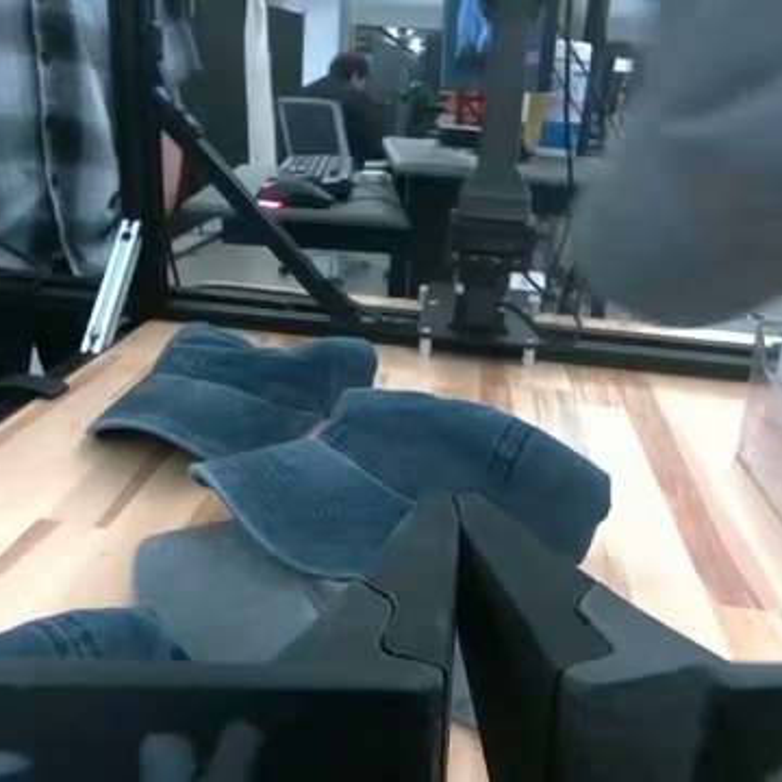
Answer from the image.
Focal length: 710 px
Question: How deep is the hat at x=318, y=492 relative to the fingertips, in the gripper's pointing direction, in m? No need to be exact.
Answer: 0.23 metres

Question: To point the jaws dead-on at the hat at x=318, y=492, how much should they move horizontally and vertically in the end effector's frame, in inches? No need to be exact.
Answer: left: 2 inches / down: 5 inches

